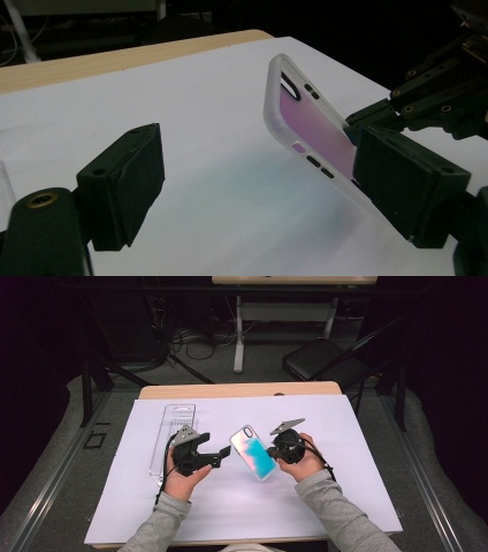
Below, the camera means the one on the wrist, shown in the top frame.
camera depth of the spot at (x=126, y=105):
30.3 centimetres
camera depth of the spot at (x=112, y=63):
38.8 centimetres
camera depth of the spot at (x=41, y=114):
26.6 centimetres
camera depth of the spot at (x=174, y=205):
22.1 centimetres
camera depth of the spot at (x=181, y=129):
29.1 centimetres
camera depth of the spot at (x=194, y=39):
50.7 centimetres
